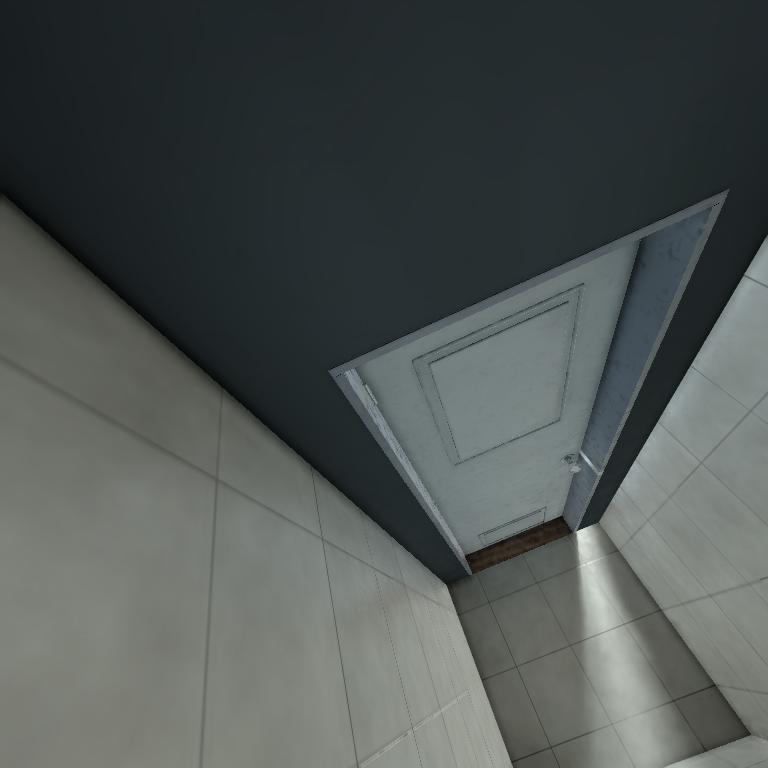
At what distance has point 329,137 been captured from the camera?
346 millimetres

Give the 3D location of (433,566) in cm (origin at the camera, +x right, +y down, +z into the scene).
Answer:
(24.7, 90.9, 169.1)

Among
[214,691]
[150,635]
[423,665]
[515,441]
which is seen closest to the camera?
[150,635]

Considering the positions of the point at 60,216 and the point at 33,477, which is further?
the point at 60,216

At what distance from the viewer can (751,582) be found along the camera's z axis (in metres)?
1.06

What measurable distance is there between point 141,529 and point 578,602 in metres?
2.29

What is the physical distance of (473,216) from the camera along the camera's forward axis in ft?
1.47

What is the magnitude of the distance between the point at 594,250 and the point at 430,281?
28.0cm

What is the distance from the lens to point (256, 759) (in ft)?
1.01

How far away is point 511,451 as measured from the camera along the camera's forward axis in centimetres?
125.1

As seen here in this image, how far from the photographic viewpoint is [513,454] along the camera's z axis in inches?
50.20

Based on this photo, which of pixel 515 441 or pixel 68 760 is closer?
pixel 68 760

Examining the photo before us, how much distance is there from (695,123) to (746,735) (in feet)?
7.77

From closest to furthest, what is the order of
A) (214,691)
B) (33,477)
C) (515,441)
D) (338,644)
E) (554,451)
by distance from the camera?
(33,477)
(214,691)
(338,644)
(515,441)
(554,451)

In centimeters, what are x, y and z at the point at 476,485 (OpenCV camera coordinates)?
(37.8, 41.5, 138.8)

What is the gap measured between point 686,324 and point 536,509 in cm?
138.0

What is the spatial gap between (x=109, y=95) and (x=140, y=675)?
45.8 centimetres

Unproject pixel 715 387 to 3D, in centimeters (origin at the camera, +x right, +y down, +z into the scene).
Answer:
(86.4, 0.9, 88.5)

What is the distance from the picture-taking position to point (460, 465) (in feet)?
3.98

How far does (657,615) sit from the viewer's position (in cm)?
173.5

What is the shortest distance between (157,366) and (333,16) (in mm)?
389

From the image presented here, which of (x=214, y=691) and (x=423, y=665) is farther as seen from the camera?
(x=423, y=665)

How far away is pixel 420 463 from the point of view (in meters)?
1.12
